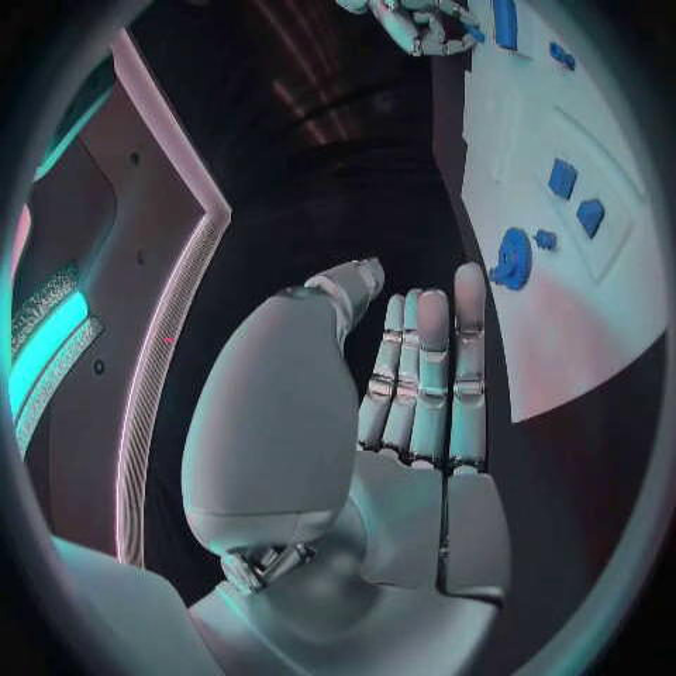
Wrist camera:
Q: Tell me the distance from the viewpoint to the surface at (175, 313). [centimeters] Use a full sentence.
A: The surface at (175, 313) sits 111.0 centimeters from the camera.
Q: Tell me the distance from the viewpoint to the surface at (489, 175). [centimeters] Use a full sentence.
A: The surface at (489, 175) sits 18.3 centimeters from the camera.
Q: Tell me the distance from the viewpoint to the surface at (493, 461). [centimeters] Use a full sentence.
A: The surface at (493, 461) sits 22.0 centimeters from the camera.
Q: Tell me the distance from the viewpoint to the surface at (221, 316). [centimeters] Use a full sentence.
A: The surface at (221, 316) sits 104.0 centimeters from the camera.
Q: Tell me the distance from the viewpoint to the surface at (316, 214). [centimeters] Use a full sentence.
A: The surface at (316, 214) sits 104.7 centimeters from the camera.
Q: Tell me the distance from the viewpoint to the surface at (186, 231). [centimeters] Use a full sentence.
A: The surface at (186, 231) sits 112.1 centimeters from the camera.
